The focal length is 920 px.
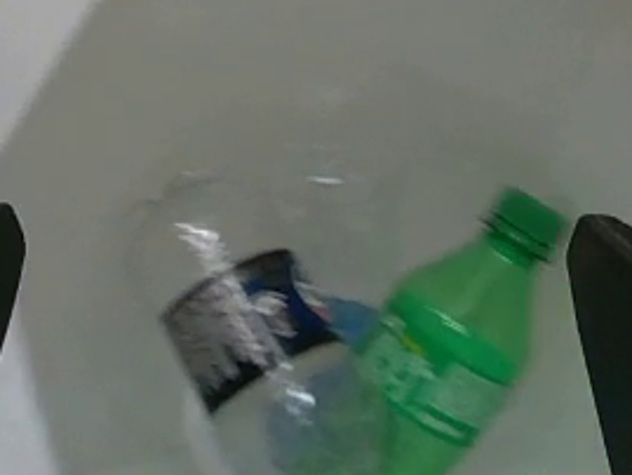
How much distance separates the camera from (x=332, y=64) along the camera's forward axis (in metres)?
0.363

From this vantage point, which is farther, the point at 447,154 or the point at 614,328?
the point at 447,154

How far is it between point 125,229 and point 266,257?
2.09 inches

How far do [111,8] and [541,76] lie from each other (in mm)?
158

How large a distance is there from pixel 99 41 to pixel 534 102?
0.540 ft

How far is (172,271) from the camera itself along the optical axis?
1.125ft

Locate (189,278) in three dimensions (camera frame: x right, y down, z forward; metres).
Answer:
(-0.046, 0.014, 0.341)

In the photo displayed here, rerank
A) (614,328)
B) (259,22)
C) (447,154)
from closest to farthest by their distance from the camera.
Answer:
(614,328) < (259,22) < (447,154)

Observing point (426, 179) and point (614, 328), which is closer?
point (614, 328)

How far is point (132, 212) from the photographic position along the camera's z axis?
338 millimetres

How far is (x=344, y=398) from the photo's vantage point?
1.109 ft

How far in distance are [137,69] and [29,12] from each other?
33.6 centimetres

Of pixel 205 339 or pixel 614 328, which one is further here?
pixel 205 339

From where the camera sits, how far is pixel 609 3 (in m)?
0.295

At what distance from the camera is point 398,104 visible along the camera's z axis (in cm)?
37.9

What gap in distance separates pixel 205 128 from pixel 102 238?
64 mm

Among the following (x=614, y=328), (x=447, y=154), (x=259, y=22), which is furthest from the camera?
(x=447, y=154)

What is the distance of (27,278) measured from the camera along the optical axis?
0.270 metres

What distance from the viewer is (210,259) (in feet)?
1.120

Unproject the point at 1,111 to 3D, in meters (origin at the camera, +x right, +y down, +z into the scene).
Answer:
(-0.198, -0.079, 0.575)

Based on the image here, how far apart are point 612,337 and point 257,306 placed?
0.215 meters

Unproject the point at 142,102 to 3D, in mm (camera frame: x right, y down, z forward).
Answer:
(-60, -47, 317)

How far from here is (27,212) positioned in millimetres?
270
